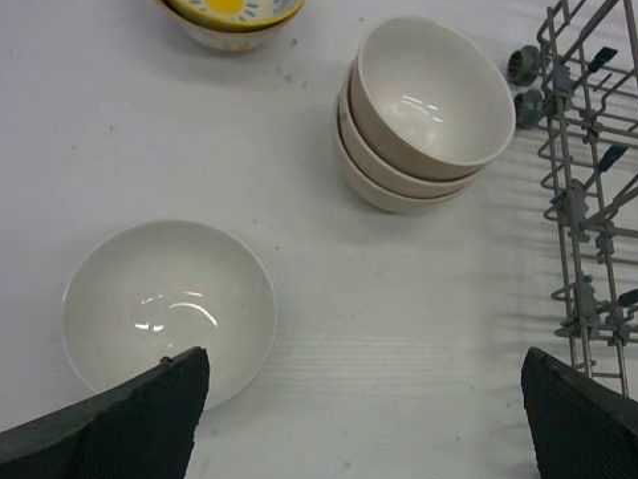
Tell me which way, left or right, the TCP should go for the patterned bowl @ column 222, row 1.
Left
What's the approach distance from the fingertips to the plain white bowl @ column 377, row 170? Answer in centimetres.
~20.5 cm
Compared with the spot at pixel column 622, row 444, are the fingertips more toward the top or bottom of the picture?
Top
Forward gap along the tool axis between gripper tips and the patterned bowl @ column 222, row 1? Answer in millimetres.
~361 mm
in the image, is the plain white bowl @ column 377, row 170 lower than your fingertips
No
